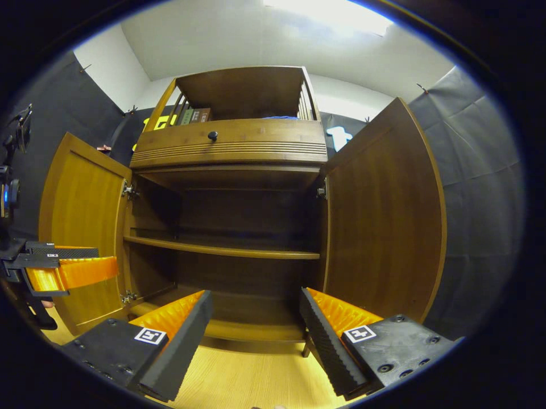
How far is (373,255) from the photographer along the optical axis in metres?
0.219

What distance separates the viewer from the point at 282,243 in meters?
0.770

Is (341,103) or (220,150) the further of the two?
(341,103)

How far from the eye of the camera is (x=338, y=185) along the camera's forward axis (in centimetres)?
34.5

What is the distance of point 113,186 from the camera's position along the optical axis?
34.1 cm

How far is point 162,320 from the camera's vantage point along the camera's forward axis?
75 mm

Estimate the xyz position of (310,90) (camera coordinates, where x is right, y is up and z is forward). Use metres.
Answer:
(0.142, 0.450, 0.510)

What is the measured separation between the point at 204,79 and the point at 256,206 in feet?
2.419

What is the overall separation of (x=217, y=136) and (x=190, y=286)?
74.1cm

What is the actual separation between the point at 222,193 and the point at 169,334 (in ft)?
2.544

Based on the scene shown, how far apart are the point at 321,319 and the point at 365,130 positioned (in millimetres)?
274

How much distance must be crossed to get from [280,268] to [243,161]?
563mm

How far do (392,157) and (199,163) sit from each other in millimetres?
427

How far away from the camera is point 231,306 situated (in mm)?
587

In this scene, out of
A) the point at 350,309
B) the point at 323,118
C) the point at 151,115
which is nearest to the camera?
the point at 350,309

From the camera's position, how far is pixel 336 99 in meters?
1.562

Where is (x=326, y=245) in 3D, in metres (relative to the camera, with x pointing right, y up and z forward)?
(0.118, -0.101, 0.377)

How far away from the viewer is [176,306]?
97mm

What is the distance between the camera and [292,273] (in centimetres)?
75.8

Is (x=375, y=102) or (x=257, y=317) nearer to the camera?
(x=257, y=317)

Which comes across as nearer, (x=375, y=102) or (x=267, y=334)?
(x=267, y=334)

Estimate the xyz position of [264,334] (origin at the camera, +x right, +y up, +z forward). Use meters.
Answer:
(-0.013, -0.416, 0.387)

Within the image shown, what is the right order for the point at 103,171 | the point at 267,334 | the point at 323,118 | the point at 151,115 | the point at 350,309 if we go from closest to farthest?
the point at 350,309
the point at 103,171
the point at 267,334
the point at 151,115
the point at 323,118
